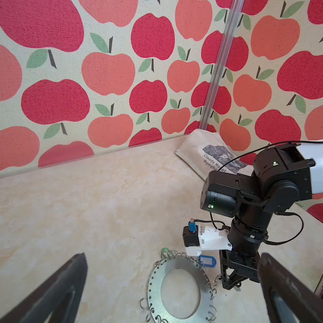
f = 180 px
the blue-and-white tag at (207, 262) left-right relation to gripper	right
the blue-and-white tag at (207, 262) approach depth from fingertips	9.2 inches
